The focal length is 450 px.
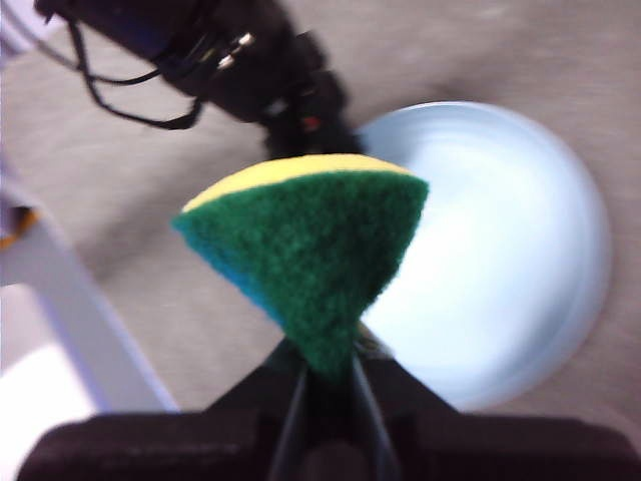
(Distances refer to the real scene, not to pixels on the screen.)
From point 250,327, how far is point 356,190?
290 mm

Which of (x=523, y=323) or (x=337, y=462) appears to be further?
(x=523, y=323)

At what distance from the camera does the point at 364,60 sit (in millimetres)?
448

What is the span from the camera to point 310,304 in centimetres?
9.2

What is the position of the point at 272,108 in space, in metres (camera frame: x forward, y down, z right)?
(0.289, -0.083, -0.035)

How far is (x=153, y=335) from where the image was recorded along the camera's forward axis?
1.233ft

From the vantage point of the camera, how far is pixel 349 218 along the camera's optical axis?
8.8 cm

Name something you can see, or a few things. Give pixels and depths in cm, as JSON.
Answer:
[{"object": "cloth", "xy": [311, 261], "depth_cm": 8.9}]

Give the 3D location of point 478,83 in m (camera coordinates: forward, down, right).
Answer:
(0.404, -0.139, 0.133)

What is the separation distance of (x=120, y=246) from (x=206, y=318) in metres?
0.123

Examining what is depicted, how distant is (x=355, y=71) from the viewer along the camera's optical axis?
17.52 inches

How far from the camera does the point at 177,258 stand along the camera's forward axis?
1.317 feet

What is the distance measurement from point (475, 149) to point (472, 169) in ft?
0.053

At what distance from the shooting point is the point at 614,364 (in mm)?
288

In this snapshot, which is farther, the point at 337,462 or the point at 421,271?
the point at 421,271

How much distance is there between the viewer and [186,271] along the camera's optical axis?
39.4 centimetres

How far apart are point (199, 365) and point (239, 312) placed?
50mm
